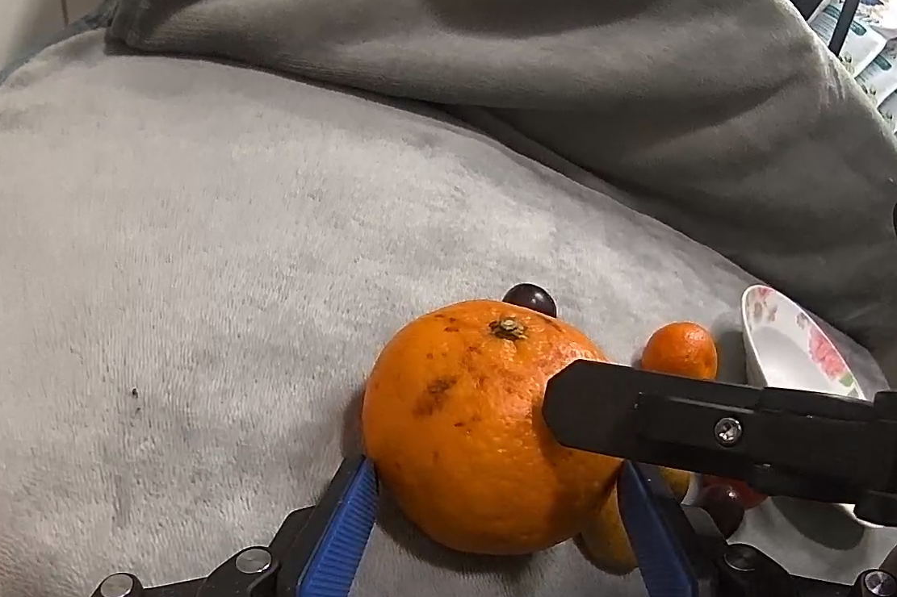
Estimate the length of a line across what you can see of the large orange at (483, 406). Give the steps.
True size ~ 6.5 cm
Endpoints: (469, 301), (504, 555)
Apparent size = sqrt((504 - 469)**2 + (555 - 301)**2) = 256 px
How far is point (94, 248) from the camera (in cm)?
11.7
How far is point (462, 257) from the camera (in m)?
0.207
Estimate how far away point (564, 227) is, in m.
0.267
